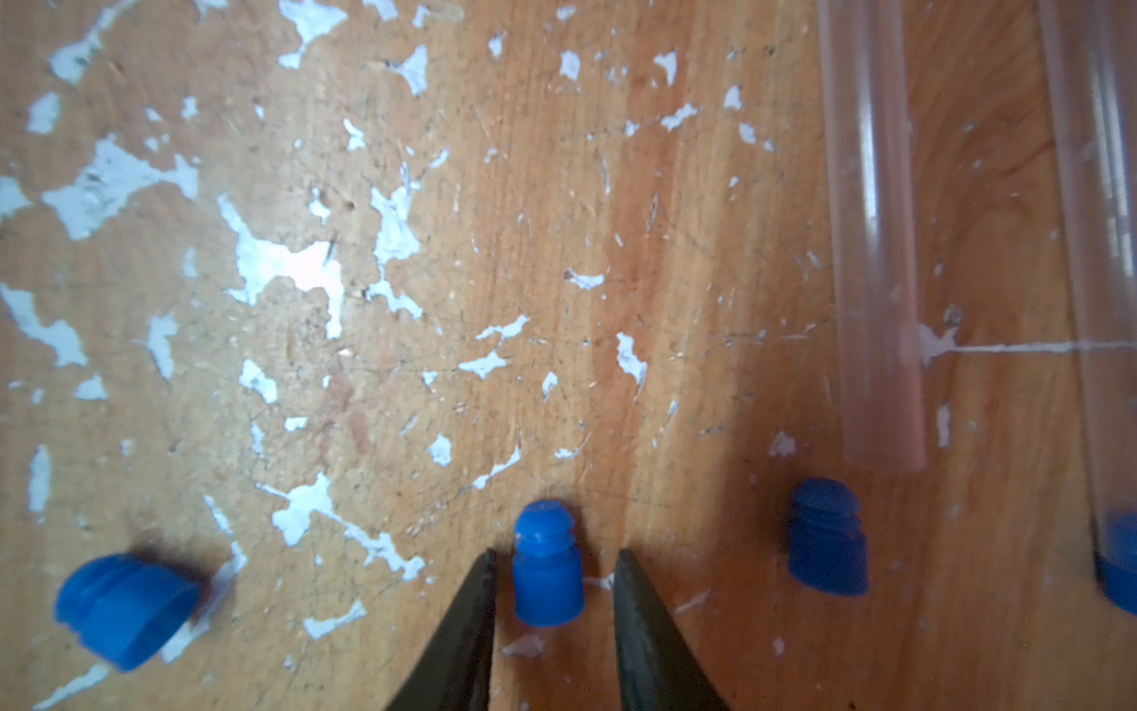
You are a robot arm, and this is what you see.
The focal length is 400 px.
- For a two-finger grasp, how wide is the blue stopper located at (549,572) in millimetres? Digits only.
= 16
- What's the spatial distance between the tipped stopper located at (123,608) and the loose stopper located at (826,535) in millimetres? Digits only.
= 152
